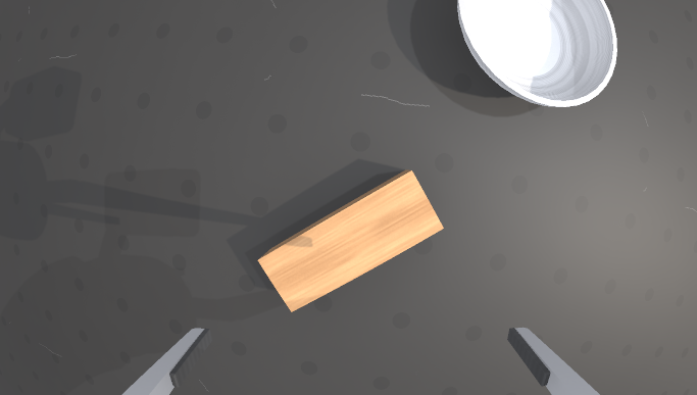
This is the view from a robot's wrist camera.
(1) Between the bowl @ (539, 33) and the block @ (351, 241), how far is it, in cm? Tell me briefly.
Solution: The distance separating the block @ (351, 241) and the bowl @ (539, 33) is roughly 16.0cm.
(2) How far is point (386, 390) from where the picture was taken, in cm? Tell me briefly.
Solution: The camera is separated from point (386, 390) by 19.3cm.
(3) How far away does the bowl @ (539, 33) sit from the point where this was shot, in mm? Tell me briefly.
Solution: The bowl @ (539, 33) lies at roughly 165mm from the camera.
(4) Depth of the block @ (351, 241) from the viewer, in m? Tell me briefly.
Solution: The block @ (351, 241) is at a depth of 0.160m.
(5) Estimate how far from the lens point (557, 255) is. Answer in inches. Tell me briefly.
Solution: In this image, the depth of point (557, 255) is roughly 7.1in.
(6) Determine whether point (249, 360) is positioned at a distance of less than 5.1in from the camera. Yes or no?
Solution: no
